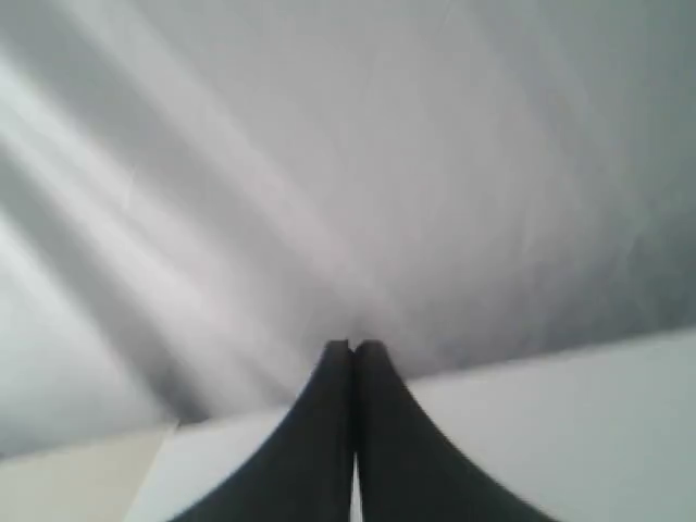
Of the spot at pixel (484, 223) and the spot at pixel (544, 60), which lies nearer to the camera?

The spot at pixel (544, 60).

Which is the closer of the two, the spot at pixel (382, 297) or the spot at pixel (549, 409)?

The spot at pixel (549, 409).

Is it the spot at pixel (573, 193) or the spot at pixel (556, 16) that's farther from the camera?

The spot at pixel (573, 193).

